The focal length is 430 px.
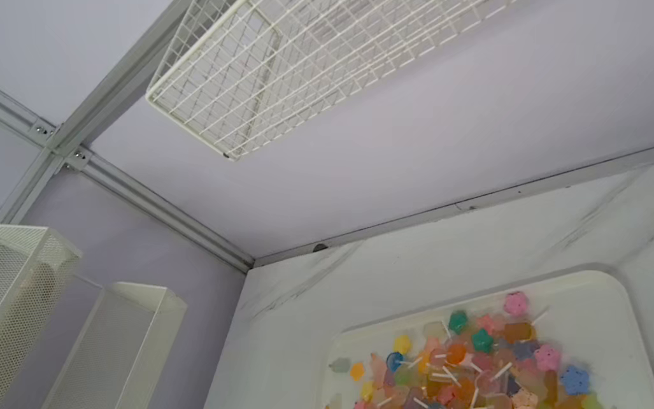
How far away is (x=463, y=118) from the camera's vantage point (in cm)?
48.9

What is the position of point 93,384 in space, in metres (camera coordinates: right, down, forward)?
(-0.340, 0.247, 0.636)

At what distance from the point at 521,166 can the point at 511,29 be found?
180 millimetres

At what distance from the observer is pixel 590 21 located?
1.219 ft

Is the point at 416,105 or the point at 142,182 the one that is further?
the point at 142,182

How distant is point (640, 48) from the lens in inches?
14.85

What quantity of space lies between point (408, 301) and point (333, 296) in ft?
0.47

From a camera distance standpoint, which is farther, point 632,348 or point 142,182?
point 142,182

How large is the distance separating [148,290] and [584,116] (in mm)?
609

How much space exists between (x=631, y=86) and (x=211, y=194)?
60.9 centimetres

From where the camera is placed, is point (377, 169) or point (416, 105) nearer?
point (416, 105)

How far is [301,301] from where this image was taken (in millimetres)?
709

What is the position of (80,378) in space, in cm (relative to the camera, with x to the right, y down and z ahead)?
(-35.7, 23.7, 63.3)

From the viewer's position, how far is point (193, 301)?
82.1cm

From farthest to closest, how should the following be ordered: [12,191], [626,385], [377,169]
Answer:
[12,191] > [377,169] > [626,385]

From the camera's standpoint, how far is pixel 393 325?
0.54 meters

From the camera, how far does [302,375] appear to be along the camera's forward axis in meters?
0.62

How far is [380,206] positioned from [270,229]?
0.770 feet

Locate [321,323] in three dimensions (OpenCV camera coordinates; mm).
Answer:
(-6, 169, 648)

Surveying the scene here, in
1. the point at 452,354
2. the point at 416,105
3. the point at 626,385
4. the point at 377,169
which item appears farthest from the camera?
the point at 377,169

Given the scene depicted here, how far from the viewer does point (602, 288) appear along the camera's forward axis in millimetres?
396

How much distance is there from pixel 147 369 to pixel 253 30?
451 millimetres

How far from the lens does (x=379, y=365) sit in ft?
1.72
